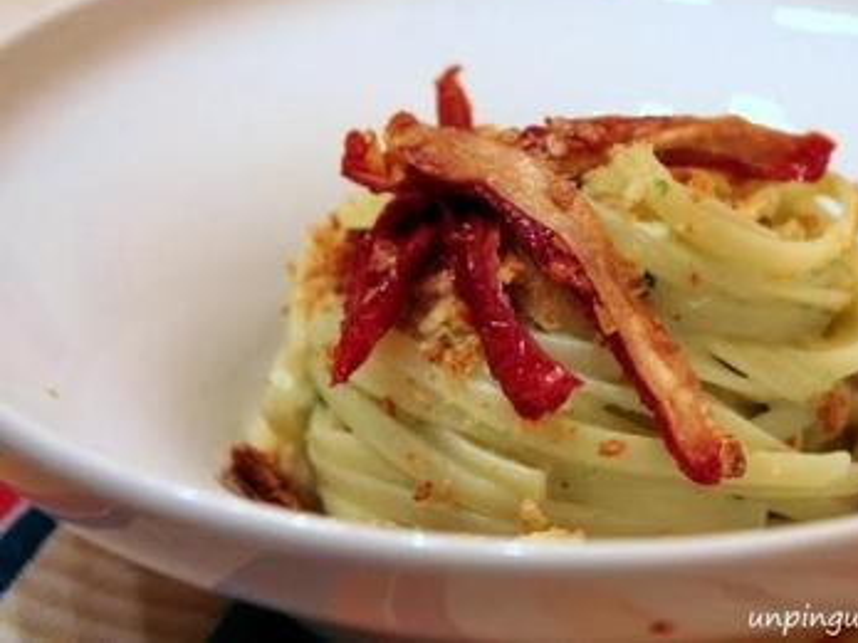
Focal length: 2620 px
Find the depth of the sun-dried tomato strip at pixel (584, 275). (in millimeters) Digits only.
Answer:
351
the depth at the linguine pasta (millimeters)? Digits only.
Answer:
355
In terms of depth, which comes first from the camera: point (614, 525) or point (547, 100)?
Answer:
point (614, 525)
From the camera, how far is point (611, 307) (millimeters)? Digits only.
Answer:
350
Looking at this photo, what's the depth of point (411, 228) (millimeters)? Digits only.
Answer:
370
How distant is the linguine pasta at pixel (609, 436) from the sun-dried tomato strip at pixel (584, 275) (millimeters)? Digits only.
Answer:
22
